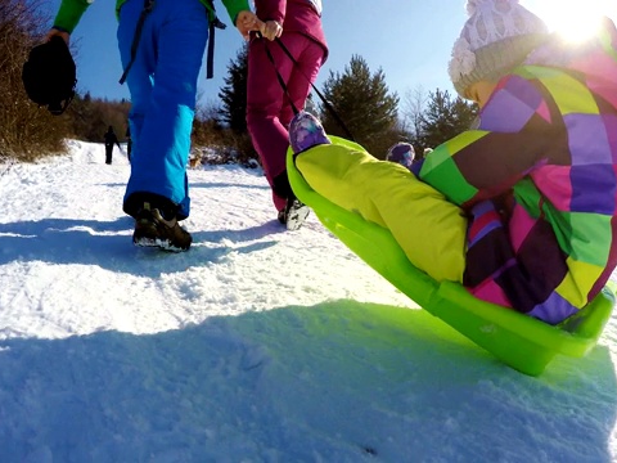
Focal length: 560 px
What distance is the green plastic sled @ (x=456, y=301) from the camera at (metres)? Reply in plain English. The z-distance from the camera to the green plastic sled @ (x=456, y=301) is 1.173 metres.
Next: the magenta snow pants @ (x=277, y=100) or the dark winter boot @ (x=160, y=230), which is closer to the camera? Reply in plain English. Out of the magenta snow pants @ (x=277, y=100) and the dark winter boot @ (x=160, y=230), closest to the camera is the dark winter boot.
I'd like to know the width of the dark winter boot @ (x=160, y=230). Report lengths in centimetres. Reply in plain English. Measured across, the dark winter boot @ (x=160, y=230) comes to 10.0 centimetres.
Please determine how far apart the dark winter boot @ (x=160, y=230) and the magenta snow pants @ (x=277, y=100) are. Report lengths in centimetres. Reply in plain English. The estimated distance from the magenta snow pants @ (x=277, y=100) to the dark winter boot @ (x=160, y=230) is 89.4 centimetres.
